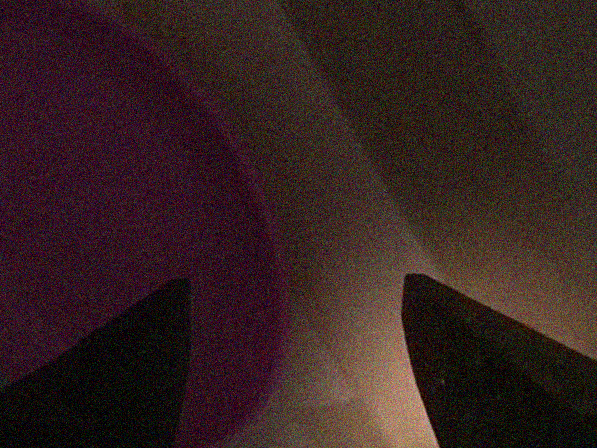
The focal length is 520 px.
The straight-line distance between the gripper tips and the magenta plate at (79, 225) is thirteen centimetres.
